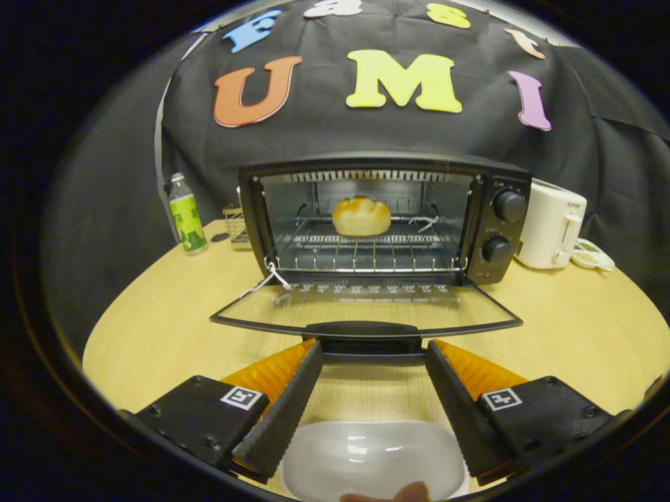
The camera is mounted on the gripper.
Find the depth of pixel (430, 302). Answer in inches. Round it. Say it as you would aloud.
Ten inches
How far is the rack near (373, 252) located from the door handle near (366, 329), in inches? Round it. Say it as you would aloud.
Seven inches
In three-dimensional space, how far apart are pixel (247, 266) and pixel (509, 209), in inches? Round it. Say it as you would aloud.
Fifteen inches
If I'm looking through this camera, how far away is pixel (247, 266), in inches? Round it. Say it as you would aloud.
Fifteen inches
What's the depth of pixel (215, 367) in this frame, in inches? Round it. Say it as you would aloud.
Seven inches
